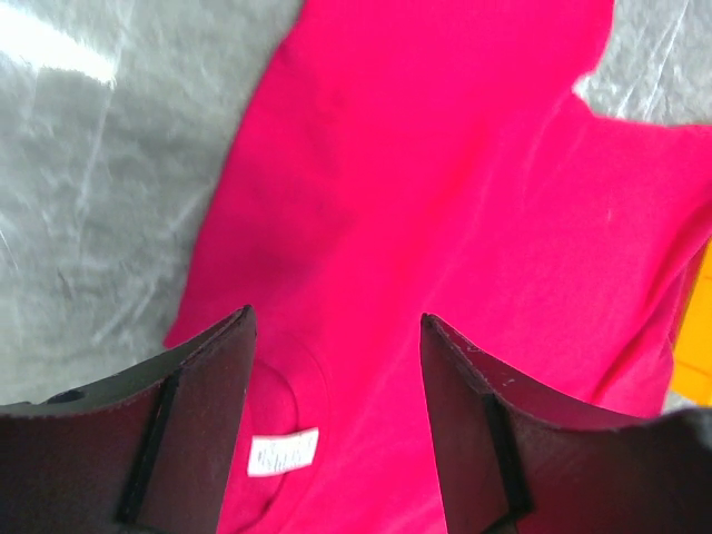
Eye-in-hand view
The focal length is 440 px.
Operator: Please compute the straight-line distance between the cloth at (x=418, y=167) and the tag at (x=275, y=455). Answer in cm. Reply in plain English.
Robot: Estimated: 18.8 cm.
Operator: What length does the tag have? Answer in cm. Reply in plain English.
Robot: 4.1 cm.
